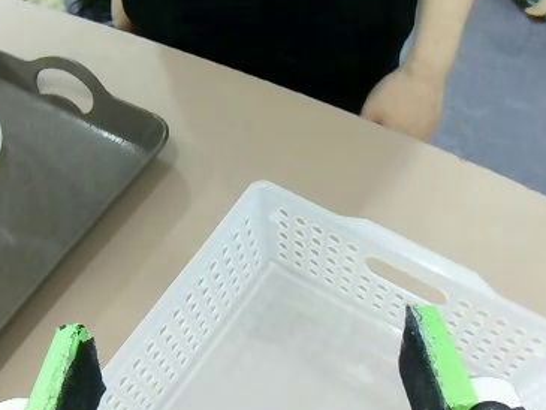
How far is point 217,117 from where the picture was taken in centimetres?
46.8

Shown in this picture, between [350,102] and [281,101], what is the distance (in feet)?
0.519

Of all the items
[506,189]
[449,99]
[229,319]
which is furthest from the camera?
[449,99]

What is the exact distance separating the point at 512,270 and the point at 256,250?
0.188 m

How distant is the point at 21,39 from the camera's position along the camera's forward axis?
0.558m

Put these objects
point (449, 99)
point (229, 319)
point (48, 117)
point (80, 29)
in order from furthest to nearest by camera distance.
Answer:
point (449, 99)
point (80, 29)
point (48, 117)
point (229, 319)

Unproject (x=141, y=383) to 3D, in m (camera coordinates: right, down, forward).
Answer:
(-0.075, 0.103, 0.295)

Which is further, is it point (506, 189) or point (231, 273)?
point (506, 189)

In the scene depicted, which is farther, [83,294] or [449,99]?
[449,99]

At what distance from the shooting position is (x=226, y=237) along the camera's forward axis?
12.46 inches

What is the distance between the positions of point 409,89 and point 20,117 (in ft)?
1.225

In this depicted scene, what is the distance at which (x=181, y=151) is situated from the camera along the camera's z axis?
448 mm

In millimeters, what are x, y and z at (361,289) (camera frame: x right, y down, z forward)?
(57, 54, 344)

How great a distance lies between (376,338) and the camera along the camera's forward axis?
34.7 cm

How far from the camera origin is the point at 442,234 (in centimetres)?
39.2

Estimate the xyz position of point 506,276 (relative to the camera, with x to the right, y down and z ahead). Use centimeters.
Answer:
(17.0, 5.1, 36.8)

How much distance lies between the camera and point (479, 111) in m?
1.715

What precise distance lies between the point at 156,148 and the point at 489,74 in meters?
1.708

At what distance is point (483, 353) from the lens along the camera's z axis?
0.313 meters

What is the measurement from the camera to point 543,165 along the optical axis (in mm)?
1582

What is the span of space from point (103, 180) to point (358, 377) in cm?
25.3

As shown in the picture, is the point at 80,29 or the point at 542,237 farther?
the point at 80,29

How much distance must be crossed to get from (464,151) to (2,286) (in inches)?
58.94
